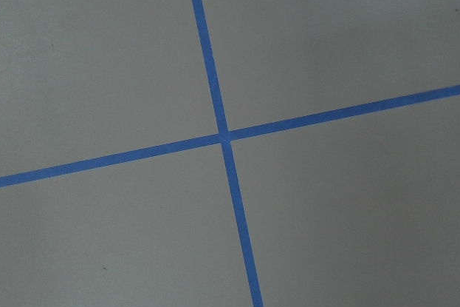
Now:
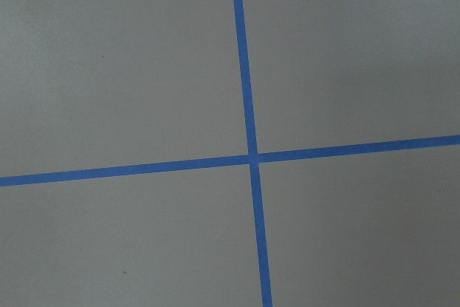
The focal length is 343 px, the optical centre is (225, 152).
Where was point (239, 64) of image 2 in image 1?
[199, 39]
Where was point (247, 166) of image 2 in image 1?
[219, 145]
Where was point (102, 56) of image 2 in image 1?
[52, 45]
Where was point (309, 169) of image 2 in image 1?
[283, 142]
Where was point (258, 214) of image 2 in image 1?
[235, 194]
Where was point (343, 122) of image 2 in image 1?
[314, 89]
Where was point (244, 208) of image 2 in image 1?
[220, 189]
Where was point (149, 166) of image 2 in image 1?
[116, 156]
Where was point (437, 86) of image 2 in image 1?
[407, 42]
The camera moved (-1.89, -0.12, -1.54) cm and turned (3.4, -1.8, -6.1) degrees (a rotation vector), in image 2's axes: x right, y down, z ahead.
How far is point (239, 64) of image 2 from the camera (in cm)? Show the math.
In image 1: (199, 39)
Lens distortion: small
Corrected for the turn = (199, 39) rotated by (-3.4, 1.8, 6.1) degrees = (221, 60)
Disparity in x = 221 − 239 = -18 px
Pixels from centre = 221 − 225 = -4 px
Depth = (focal length × move right − pixels from centre × move ahead) ÷ disparity = (343 × (-1.89) − (-4) × (-1.54)) ÷ (-18) = (-648.27 − 6.16) ÷ (-18) = -654.43 ÷ (-18) = 36.4 cm
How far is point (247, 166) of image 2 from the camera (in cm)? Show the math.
In image 1: (219, 145)
Lens distortion: small
Corrected for the turn = (219, 145) rotated by (-3.4, 1.8, 6.1) degrees = (229, 165)
Disparity in x = 229 − 247 = -18 px
Pixels from centre = 229 − 225 = 4 px
Depth = (focal length × move right − pixels from centre × move ahead) ÷ disparity = (343 × (-1.89) − 4 × (-1.54)) ÷ (-18) = (-648.27 − (-6.16)) ÷ (-18) = -642.11 ÷ (-18) = 35.7 cm
